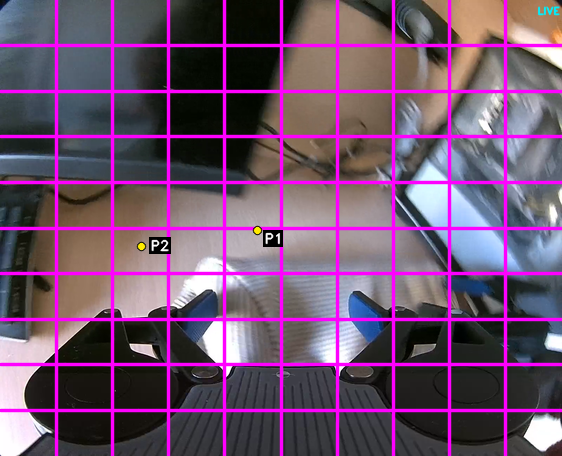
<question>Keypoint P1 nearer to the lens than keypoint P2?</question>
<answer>No</answer>
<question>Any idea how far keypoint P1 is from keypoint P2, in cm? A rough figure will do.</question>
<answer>About 13 centimetres</answer>
